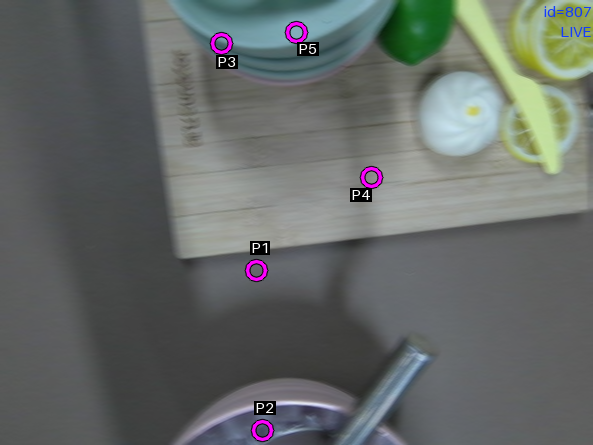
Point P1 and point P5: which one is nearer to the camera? point P5
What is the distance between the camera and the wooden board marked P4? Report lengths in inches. 13.0
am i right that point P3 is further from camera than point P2 No.
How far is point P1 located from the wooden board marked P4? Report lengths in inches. 4.7
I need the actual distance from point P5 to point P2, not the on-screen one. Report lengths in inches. 10.0
